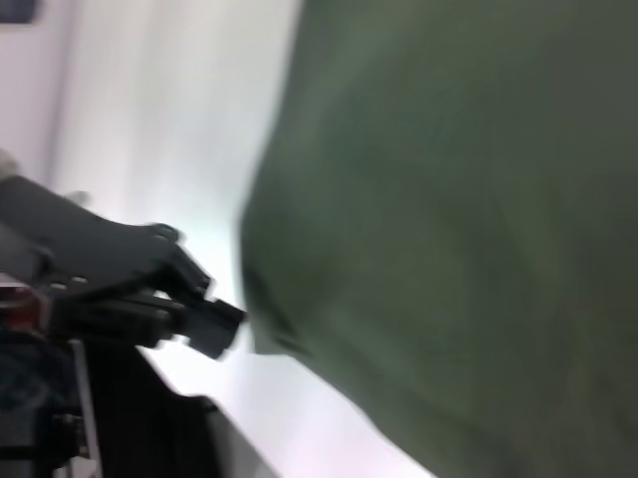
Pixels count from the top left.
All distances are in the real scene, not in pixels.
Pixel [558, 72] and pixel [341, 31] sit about 12.4 centimeters from each other.
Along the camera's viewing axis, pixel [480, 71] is 23.5 centimeters out.
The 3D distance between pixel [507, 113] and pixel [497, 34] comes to 3.1 centimeters.
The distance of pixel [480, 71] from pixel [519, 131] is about 3.2 centimeters.
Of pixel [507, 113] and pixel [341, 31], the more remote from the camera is pixel [341, 31].
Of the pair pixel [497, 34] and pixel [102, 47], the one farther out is pixel [102, 47].
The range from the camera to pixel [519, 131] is 22.1 centimeters.
